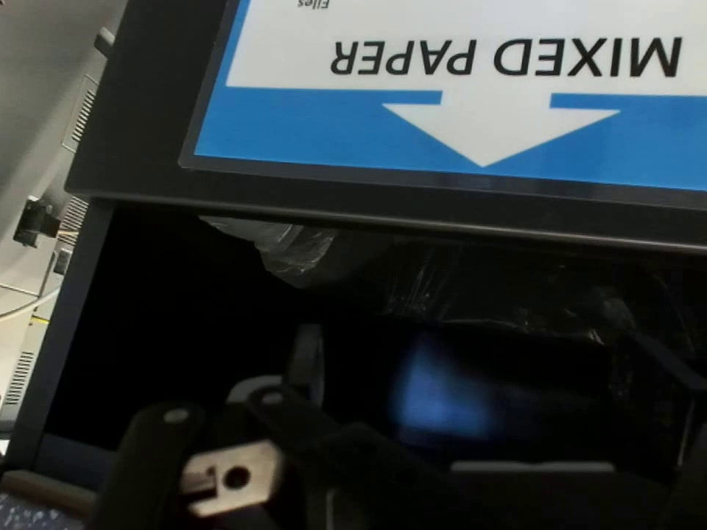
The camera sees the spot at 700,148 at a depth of 198 mm.
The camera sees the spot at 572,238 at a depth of 205 mm.
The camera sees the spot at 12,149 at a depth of 641 mm.
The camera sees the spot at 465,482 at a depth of 92 mm.
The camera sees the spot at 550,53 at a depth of 225 mm.
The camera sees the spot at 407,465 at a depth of 87 mm.
